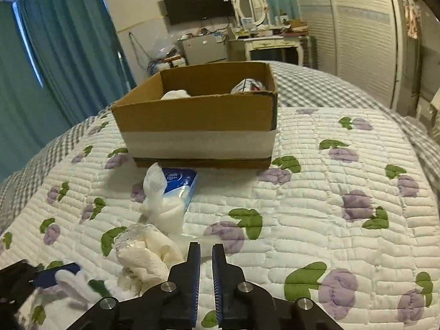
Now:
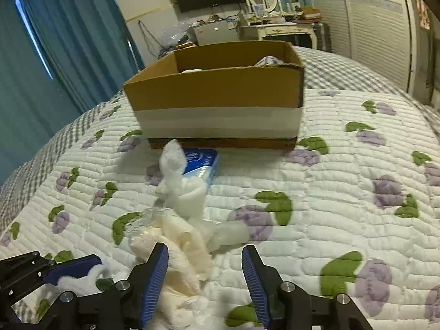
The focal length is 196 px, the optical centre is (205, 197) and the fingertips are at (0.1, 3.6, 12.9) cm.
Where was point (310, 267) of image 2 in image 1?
[276, 276]
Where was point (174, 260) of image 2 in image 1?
[157, 268]
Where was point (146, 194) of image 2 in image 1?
[131, 210]
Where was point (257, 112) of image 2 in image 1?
[234, 135]
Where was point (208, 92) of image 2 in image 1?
[188, 117]
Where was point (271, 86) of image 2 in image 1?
[246, 112]
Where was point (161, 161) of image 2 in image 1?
[144, 182]
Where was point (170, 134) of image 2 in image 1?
[154, 154]
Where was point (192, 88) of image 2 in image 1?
[174, 113]
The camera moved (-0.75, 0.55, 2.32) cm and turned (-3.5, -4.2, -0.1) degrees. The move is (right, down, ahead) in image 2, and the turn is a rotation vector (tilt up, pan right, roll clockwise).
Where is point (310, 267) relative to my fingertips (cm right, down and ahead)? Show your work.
Match in image 1: (276, 276)
Lens distortion: too large to triangulate
Depth by eye ~ 12.5 cm
Right of the camera ~ 7.9 cm
Down from the camera ~ 5.3 cm
From the fingertips = (right, down, depth) - fingertips = (7.9, 5.3, 12.5) - (0.1, 3.6, 12.9) = (7.8, 1.7, -0.4) cm
Between the fingers? no
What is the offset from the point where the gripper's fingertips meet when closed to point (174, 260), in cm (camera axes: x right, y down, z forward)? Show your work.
Match in image 1: (157, 268)
Lens distortion: small
With the camera's turn undone = (157, 268) rotated by (3.5, 4.2, 0.1) degrees = (173, 254)
Parallax in y = 254 - 260 = -6 px, too small to triangulate
Depth by eye ~ 12.4 cm
Right of the camera = (x - centre x) * depth / focal length = (174 - 205) * 12.4 / 196 = -2.0 cm
Down from the camera = (y - centre y) * depth / focal length = (260 - 197) * 12.4 / 196 = 4.0 cm
From the fingertips = (right, down, depth) - fingertips = (-2.0, 4.0, 12.4) - (0.1, 3.6, 12.9) = (-2.1, 0.4, -0.5) cm
Between the fingers? maybe
